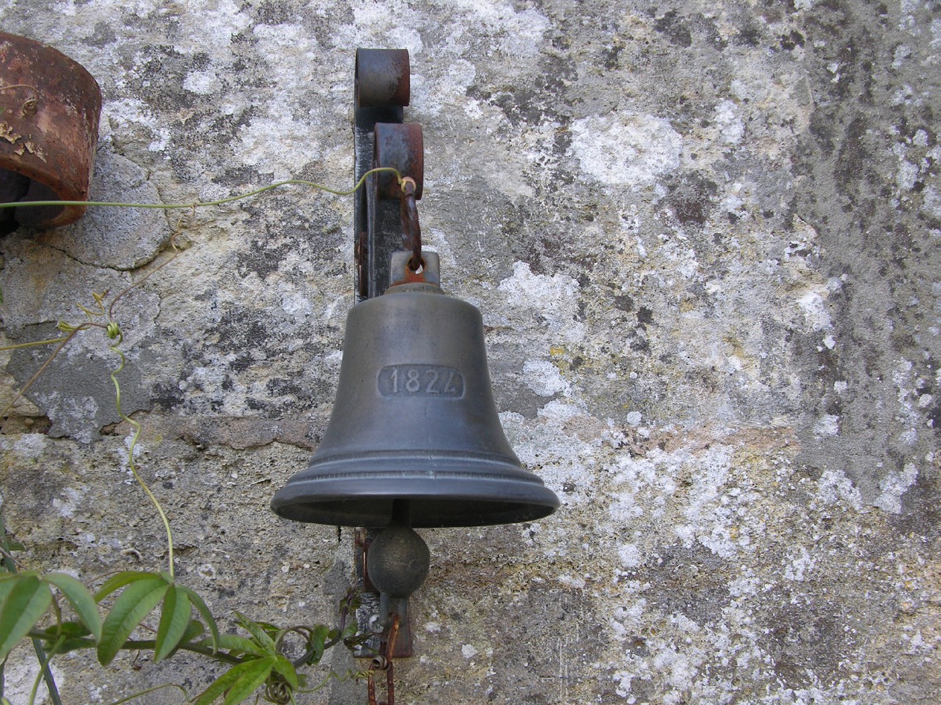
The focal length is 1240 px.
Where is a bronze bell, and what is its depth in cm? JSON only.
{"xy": [415, 422], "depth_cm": 77.1}
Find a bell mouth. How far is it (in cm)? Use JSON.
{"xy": [418, 487], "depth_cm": 71.9}
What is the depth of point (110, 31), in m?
0.985
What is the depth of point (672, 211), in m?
0.973
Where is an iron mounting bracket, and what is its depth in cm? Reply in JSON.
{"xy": [379, 250], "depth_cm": 88.0}
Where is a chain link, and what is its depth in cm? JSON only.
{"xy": [411, 225], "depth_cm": 78.6}
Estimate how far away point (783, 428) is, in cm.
92.9
